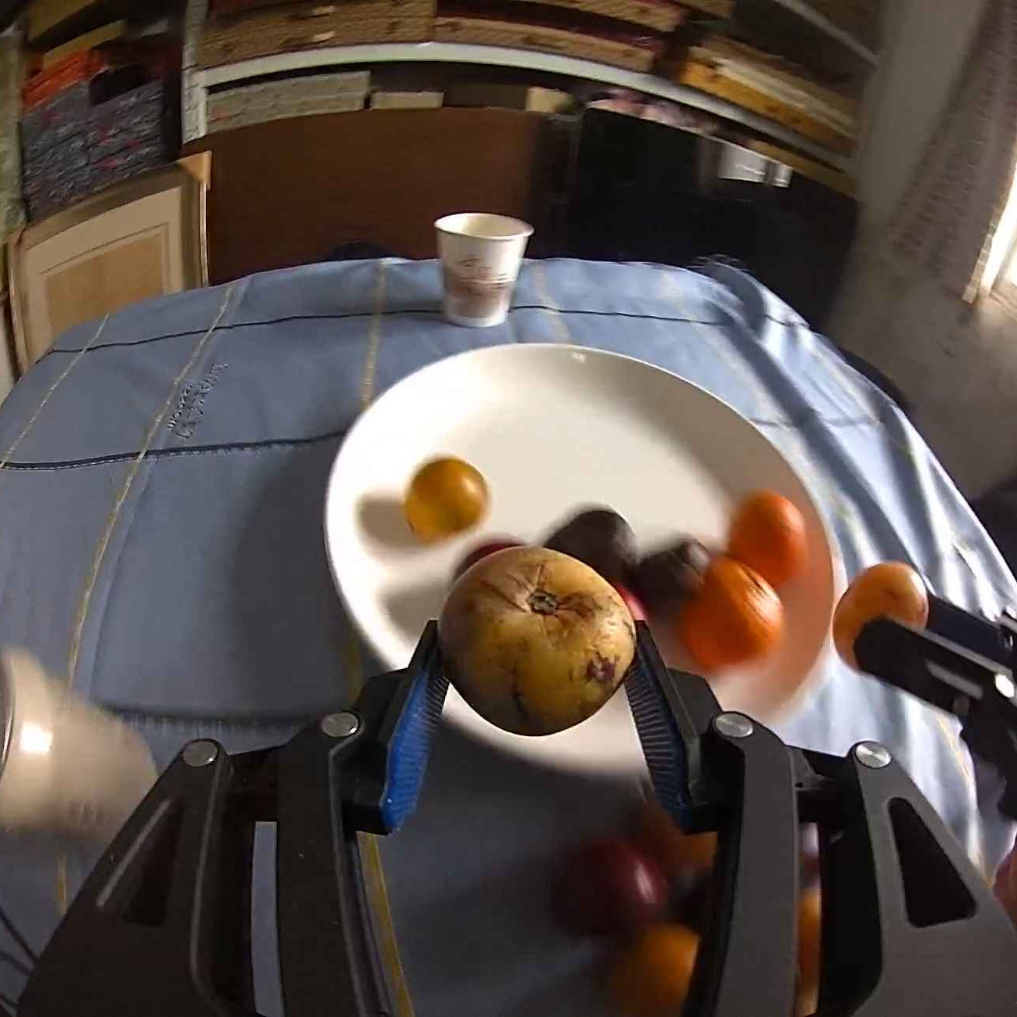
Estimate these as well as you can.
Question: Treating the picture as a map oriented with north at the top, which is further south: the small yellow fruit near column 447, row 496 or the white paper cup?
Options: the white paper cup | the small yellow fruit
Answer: the small yellow fruit

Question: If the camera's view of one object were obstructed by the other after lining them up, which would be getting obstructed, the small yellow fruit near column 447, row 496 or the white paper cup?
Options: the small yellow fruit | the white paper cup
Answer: the white paper cup

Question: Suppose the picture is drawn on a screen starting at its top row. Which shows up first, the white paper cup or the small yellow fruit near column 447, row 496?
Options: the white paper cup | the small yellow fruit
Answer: the white paper cup

